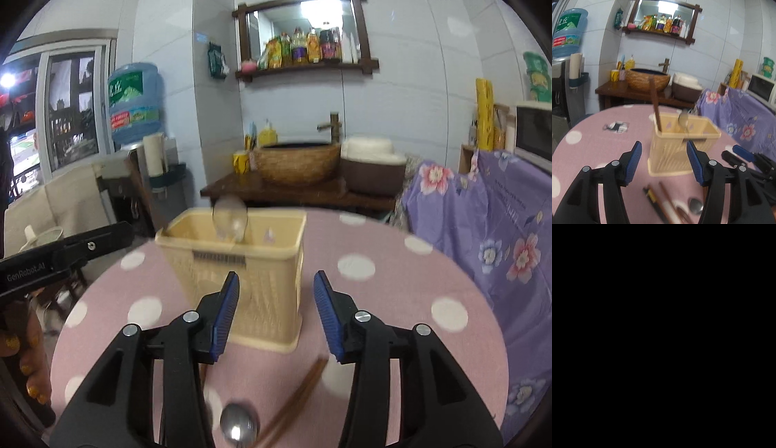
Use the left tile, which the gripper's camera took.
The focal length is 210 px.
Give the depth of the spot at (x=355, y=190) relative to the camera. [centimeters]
about 68.0 centimeters
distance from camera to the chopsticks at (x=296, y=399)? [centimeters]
about 16.1 centimeters
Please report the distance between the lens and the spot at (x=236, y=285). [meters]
about 0.114 meters
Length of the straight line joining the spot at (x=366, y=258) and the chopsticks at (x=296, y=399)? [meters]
about 0.286 meters
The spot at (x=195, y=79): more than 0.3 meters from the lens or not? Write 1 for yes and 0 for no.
1
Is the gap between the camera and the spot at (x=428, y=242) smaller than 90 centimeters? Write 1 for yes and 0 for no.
1
